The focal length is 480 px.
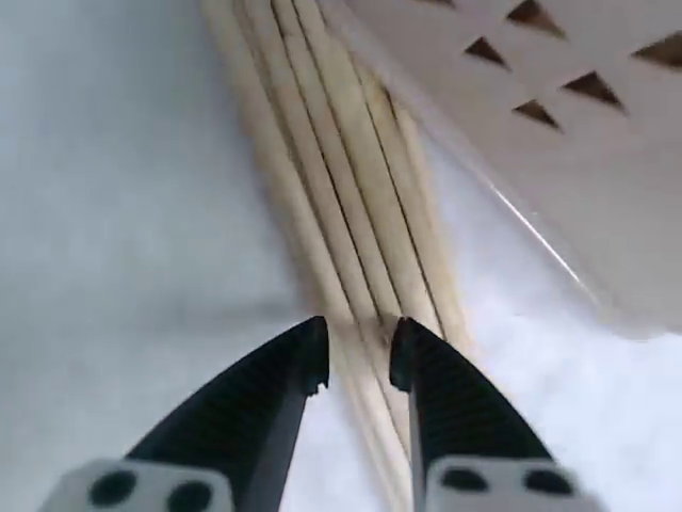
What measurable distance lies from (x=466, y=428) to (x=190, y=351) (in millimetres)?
78

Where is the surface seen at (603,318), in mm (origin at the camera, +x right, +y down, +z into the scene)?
(81, 20, 154)

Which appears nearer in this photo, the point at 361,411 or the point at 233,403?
the point at 233,403

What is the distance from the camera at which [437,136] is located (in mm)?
139

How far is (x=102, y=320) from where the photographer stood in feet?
0.422

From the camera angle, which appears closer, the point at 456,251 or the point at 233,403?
the point at 233,403

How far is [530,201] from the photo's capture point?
0.140 m

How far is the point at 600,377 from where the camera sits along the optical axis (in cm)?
15.6

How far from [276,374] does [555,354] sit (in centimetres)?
9.3

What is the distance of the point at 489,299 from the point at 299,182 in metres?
0.067

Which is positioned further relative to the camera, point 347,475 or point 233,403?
point 347,475

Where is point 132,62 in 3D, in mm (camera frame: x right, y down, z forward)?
(-57, -51, 126)

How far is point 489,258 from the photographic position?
0.146 m

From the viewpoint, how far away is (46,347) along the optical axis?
4.95 inches

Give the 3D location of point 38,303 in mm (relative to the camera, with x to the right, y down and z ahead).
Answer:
(-82, 12, 126)

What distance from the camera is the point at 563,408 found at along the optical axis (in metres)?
0.154

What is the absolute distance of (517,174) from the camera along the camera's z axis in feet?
0.431

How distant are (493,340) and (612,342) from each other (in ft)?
0.133

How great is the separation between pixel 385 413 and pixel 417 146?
7.9 centimetres

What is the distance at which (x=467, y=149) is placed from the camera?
139mm

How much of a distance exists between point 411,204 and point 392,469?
0.262 ft
